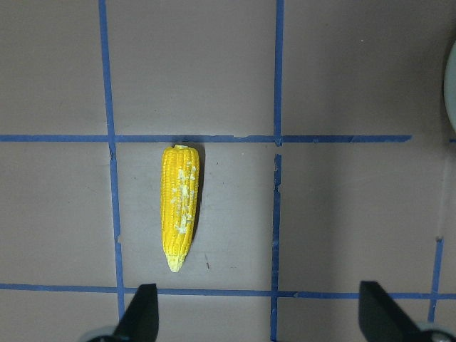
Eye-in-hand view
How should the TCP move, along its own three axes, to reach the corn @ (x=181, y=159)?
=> In gripper coordinates, the offset from the fingertips to the corn @ (x=181, y=159) is 77 mm left, 44 mm up and 283 mm forward.
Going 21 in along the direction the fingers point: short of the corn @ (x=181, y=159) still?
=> No.
